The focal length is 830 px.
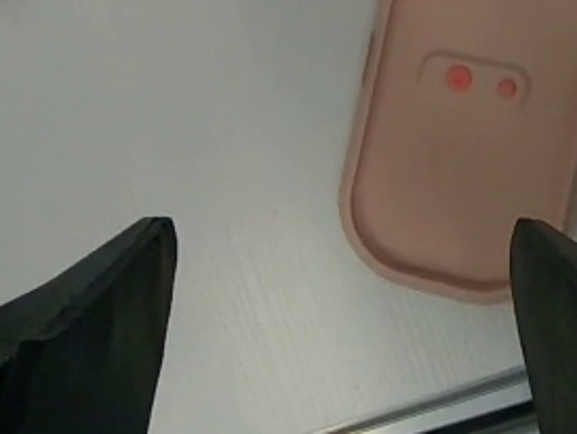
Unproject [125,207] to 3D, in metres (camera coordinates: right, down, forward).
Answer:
(-0.079, -0.006, 0.413)

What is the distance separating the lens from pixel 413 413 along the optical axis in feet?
1.248

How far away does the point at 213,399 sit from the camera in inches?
16.16

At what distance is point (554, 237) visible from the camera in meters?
0.133

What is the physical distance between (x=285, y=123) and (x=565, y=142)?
12.6cm

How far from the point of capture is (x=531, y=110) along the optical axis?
343 mm

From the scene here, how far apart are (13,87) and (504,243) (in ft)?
0.836

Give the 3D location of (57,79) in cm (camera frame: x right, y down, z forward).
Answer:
(-11.5, -7.0, 41.6)

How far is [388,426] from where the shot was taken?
0.385 metres

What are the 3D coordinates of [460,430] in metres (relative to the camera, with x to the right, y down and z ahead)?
(0.077, 0.095, 0.375)

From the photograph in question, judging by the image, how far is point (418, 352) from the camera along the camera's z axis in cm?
37.6

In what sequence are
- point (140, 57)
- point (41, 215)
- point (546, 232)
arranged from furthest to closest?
point (41, 215)
point (140, 57)
point (546, 232)

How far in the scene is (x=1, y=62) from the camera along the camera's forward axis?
0.425m

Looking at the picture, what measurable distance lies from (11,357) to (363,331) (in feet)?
0.993

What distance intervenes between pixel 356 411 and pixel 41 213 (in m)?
0.185

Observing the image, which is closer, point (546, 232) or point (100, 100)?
point (546, 232)

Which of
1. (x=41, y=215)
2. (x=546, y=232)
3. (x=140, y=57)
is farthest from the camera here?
(x=41, y=215)

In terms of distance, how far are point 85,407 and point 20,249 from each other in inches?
13.62

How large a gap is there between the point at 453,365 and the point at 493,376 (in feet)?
0.059

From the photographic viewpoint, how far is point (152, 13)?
15.60 inches

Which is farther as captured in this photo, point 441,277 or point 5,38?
point 5,38

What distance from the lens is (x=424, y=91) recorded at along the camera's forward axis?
357mm

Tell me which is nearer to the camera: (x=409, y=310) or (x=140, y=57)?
(x=409, y=310)
